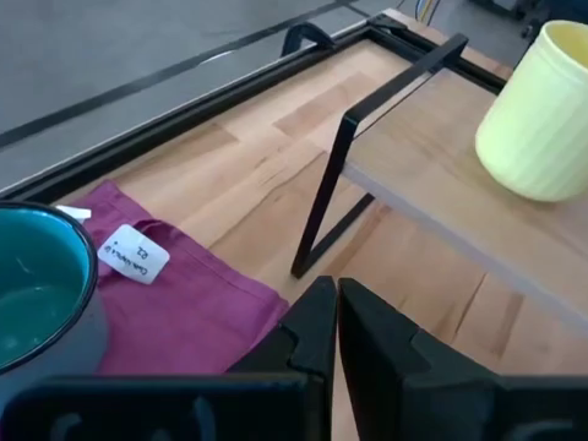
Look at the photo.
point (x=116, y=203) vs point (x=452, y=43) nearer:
point (x=452, y=43)
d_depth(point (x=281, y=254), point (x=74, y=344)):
6.3 inches
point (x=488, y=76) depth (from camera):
27.5 inches
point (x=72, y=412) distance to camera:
1.4 inches
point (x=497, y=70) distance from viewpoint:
29.9 inches
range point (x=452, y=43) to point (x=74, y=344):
14.8 inches
